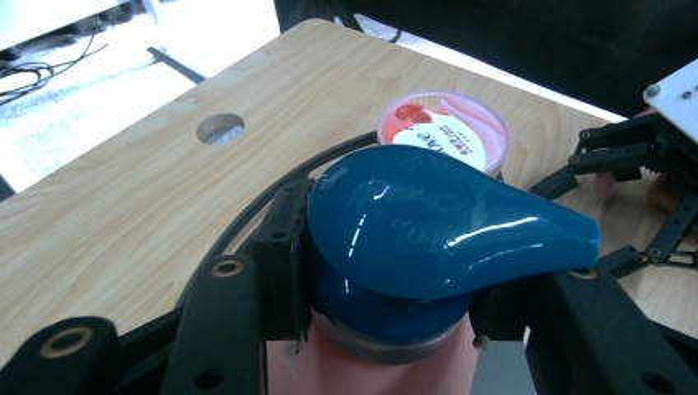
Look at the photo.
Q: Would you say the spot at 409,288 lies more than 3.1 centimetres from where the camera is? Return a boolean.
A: True
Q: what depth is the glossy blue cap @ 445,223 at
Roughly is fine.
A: 7 centimetres.
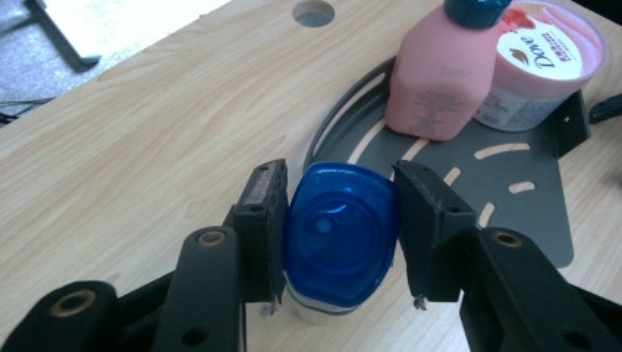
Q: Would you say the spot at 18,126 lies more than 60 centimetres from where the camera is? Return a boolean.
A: False
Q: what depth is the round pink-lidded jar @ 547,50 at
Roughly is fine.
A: 25 centimetres.
